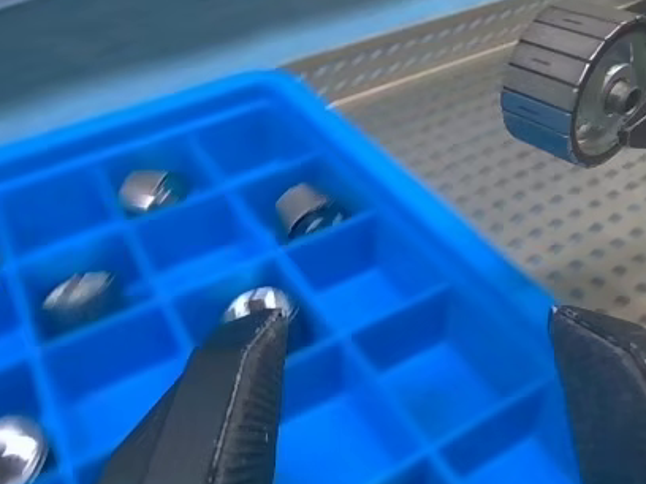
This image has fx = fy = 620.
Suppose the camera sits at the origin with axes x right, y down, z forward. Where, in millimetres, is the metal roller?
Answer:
(50, -46, 132)
